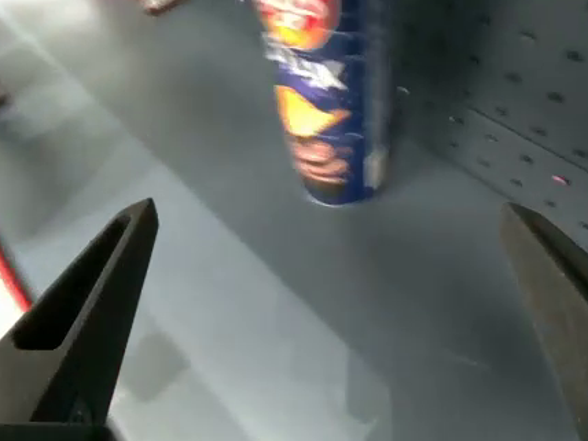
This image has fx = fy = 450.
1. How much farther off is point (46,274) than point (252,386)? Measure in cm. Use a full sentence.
The additional distance from the camera to point (46,274), beyond point (252,386), is 5.8 cm.
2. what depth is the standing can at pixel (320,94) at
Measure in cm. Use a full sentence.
The camera sees the standing can at pixel (320,94) at a depth of 23.7 cm.
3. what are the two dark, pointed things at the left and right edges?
gripper fingers
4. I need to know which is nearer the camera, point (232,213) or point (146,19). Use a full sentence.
Depth-wise, of point (232,213) and point (146,19), the nearer is point (232,213).
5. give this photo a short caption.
snack canister on a grey shelf
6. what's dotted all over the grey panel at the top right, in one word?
holes
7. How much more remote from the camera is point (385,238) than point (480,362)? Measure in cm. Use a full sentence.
The difference in camera distance, point (385,238) minus point (480,362), is 5.0 cm.
